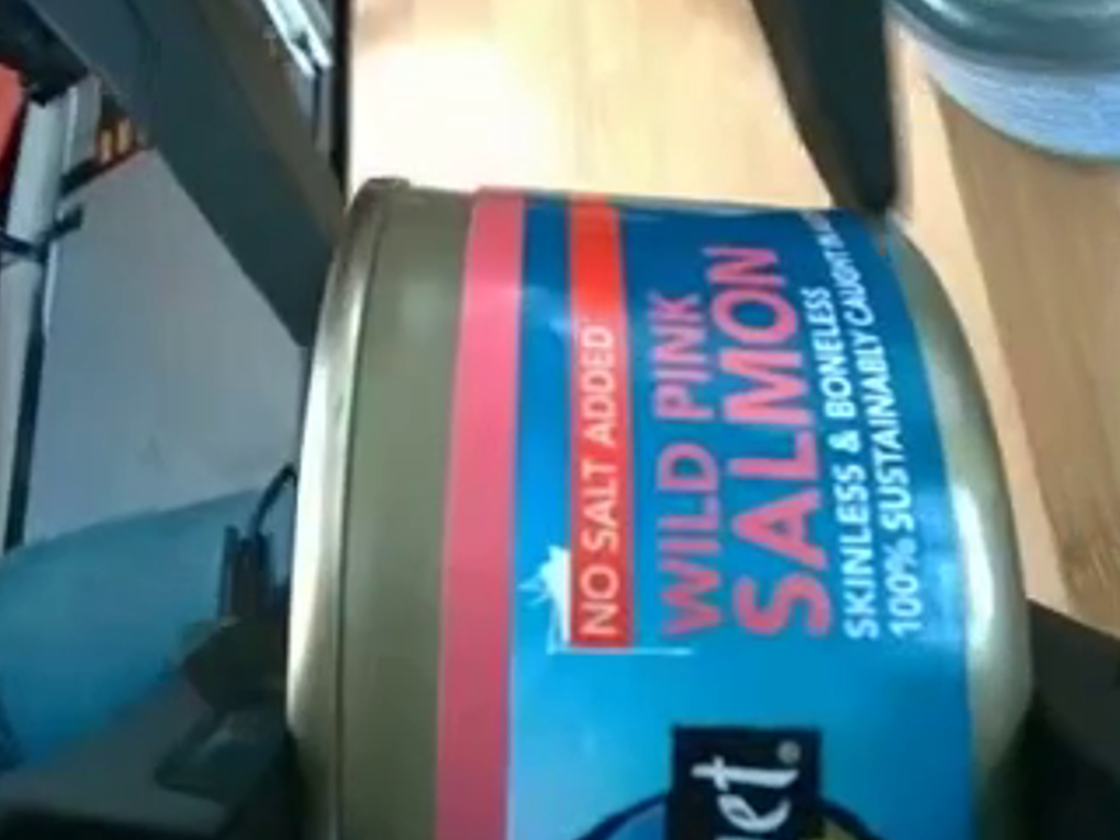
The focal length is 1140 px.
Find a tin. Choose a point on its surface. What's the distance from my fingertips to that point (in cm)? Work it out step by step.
Where the fingertips would meet: at (590, 582), depth ≈ 10.9 cm
Tin: at (659, 656), depth ≈ 6.9 cm
Forward = object depth - fingertip depth = 6.9 - 10.9 = -4.0 cm
Right of the fingertips ≈ 0.0 cm
Down from the fingertips ≈ -0.2 cm
Total distance = √(forward² + right² + down²) = √((-4.0)² + 0.0² + (-0.2)²) = 4.0 cm
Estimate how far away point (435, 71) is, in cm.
55.2
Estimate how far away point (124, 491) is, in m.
2.042
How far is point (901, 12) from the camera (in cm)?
17.3
